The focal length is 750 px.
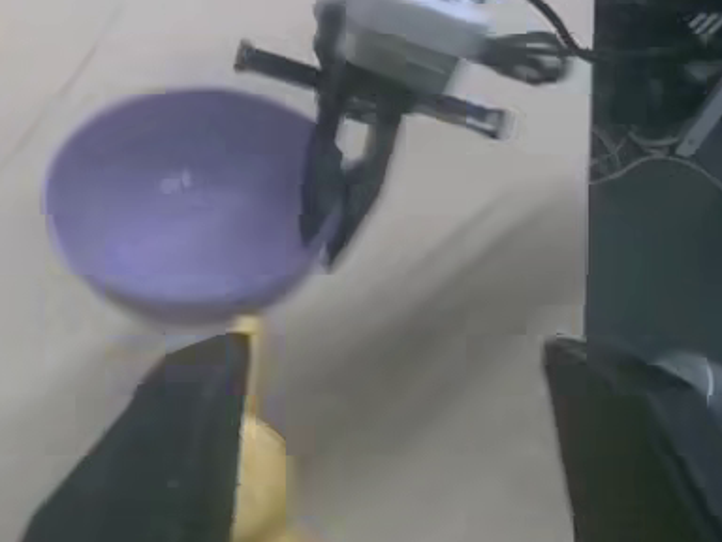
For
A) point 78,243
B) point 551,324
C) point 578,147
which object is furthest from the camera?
point 578,147

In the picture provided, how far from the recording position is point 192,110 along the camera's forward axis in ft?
1.125

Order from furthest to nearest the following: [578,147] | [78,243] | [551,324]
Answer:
[578,147] > [551,324] > [78,243]

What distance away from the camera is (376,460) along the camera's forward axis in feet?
1.225

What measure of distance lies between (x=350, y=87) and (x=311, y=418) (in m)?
0.174

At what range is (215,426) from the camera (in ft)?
0.241

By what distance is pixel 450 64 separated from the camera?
0.916 feet

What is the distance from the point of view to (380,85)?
0.960ft

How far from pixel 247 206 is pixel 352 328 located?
111 millimetres

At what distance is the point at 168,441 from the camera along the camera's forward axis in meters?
0.070

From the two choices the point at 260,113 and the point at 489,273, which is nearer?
the point at 260,113

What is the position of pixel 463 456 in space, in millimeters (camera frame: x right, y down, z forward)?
(53, 96, 382)

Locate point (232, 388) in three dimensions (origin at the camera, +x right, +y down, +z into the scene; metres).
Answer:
(-0.014, 0.013, 0.081)

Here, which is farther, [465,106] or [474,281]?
[474,281]

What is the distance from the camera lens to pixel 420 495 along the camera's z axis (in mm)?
365

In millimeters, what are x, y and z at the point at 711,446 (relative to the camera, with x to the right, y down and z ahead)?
(33, 16, 68)

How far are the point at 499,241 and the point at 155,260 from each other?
0.239 meters

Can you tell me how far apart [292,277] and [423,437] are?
5.19 inches

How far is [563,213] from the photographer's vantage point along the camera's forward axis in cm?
50.4

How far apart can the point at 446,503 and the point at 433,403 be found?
56 mm

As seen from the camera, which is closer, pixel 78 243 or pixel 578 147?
pixel 78 243

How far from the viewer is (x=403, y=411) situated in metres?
0.394

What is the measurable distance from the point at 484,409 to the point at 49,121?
0.329 m
